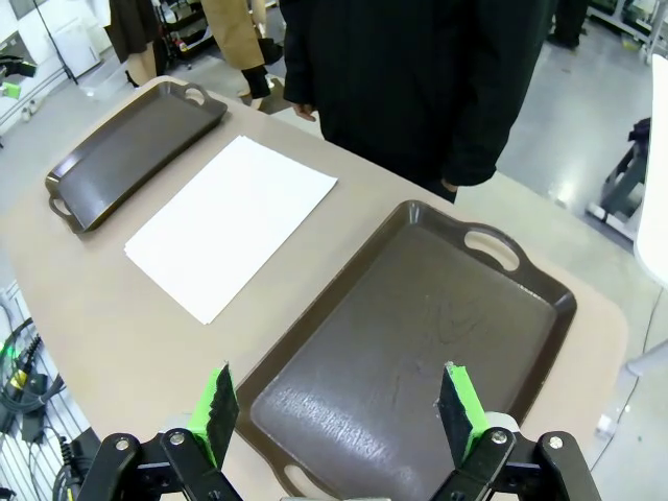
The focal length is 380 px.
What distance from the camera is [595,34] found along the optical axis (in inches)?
108.20

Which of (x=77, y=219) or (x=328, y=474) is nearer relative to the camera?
(x=328, y=474)

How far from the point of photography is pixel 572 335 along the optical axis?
1.420ft

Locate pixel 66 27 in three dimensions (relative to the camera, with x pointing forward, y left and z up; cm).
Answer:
(250.3, 268.0, 231.8)

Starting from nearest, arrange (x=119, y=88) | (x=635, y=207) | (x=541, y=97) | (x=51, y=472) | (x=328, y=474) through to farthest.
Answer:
(x=328, y=474) < (x=51, y=472) < (x=635, y=207) < (x=541, y=97) < (x=119, y=88)

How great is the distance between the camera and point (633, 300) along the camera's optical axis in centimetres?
137.9

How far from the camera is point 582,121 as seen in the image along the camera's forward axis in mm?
2004

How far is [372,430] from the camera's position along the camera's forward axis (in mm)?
396

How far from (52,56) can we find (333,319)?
4320 millimetres

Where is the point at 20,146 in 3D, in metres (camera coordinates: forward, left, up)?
(2.489, 2.932, 1.063)

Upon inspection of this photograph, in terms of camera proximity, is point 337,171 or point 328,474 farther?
point 337,171

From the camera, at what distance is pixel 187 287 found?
1.696 feet

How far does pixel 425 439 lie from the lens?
385mm

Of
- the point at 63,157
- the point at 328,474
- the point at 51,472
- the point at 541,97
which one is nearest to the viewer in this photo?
the point at 328,474

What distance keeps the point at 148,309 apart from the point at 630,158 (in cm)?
222.5

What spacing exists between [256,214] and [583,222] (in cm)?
173.2

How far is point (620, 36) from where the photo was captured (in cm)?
282.1

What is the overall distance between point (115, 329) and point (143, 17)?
6.709ft

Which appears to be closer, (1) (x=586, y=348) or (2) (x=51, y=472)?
(1) (x=586, y=348)

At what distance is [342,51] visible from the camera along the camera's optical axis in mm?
589

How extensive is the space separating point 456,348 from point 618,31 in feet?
15.92

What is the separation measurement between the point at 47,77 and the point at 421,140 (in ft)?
13.85

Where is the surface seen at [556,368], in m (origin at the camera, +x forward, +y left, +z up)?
(0.412, -0.281, -0.138)
